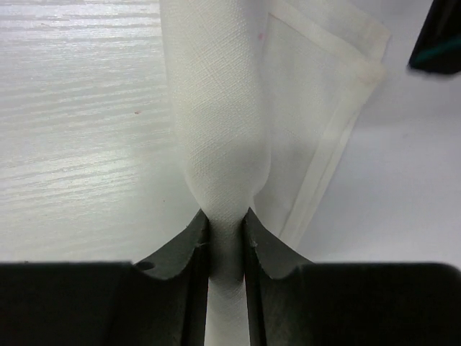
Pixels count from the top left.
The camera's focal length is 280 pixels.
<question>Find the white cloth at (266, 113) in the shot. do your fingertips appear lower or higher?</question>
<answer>lower</answer>
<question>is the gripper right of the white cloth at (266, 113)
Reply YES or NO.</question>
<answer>NO</answer>
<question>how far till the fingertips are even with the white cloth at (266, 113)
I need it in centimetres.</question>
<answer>3.7cm</answer>
